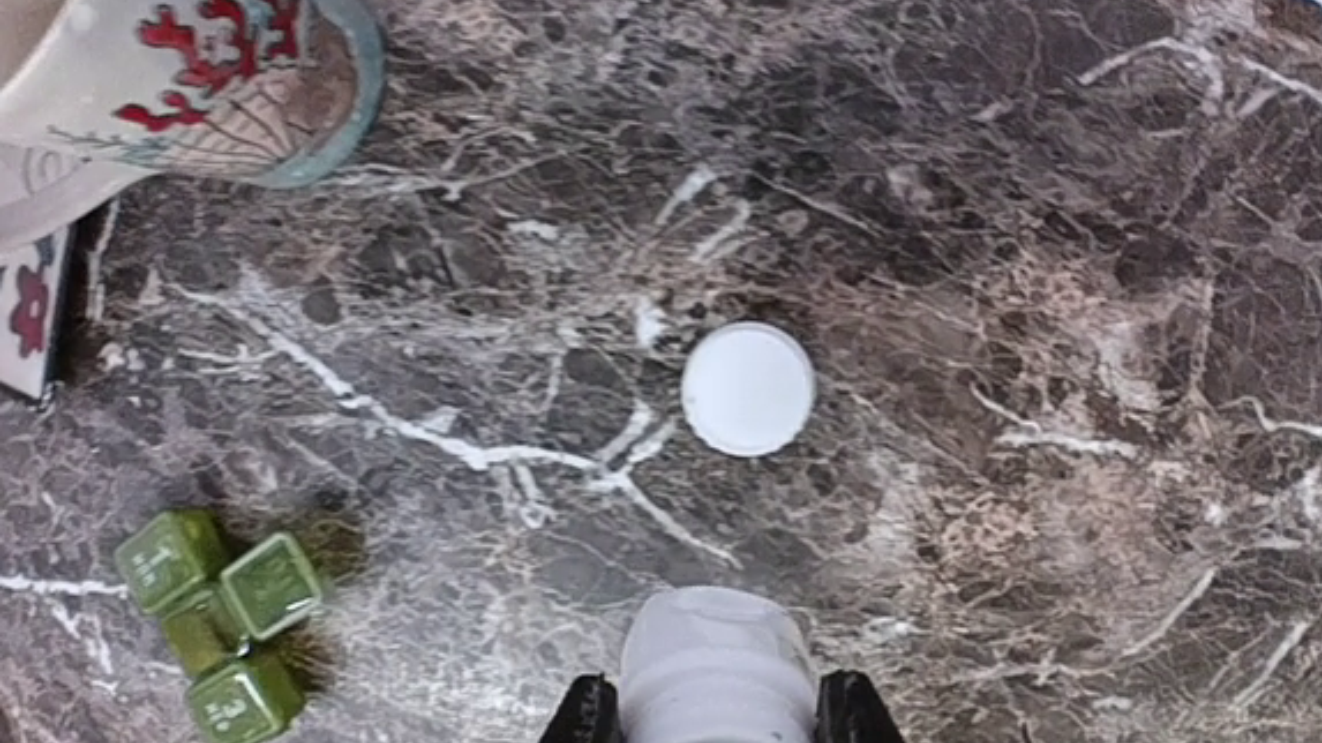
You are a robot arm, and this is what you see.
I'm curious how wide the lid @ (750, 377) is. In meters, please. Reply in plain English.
A gripper closing on the lid @ (750, 377) needs an opening of about 0.030 meters.
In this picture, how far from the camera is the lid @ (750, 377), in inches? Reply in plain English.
The z-distance from the camera to the lid @ (750, 377) is 7.0 inches.
